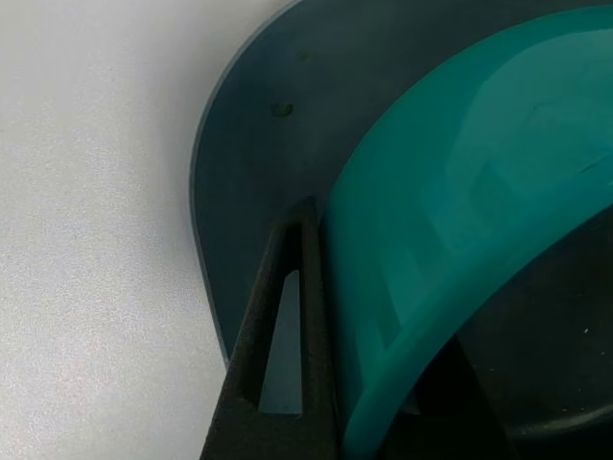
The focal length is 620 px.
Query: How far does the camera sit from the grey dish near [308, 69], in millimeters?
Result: 106 mm.
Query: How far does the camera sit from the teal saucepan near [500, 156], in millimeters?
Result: 58 mm.
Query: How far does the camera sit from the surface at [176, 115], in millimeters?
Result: 149 mm.
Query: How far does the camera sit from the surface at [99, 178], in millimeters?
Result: 149 mm.
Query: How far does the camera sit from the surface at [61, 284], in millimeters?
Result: 152 mm.
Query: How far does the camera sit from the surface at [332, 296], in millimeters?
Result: 72 mm.
